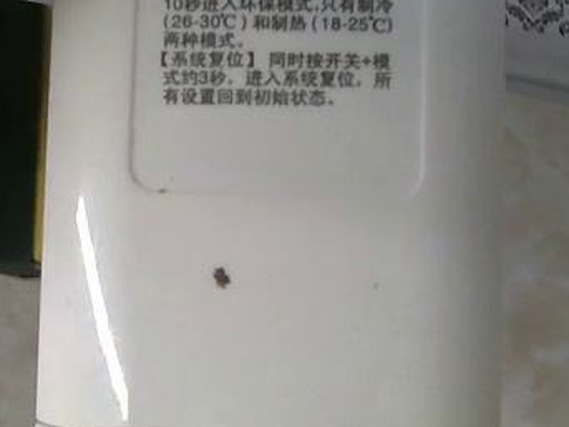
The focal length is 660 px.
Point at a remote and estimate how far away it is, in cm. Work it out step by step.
Pixel: (266, 241)
Edge pixels: (45, 222), (497, 226)
Span in the image = √((497 - 45)² + (226 - 222)²) = 452 px
True span ≈ 5.2 cm
Depth = focal length · true span / span in the image = 660 · 5.2 / 452 = 7.6 cm
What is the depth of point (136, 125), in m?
0.073
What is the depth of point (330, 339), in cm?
7.1
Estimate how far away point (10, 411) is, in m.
0.519
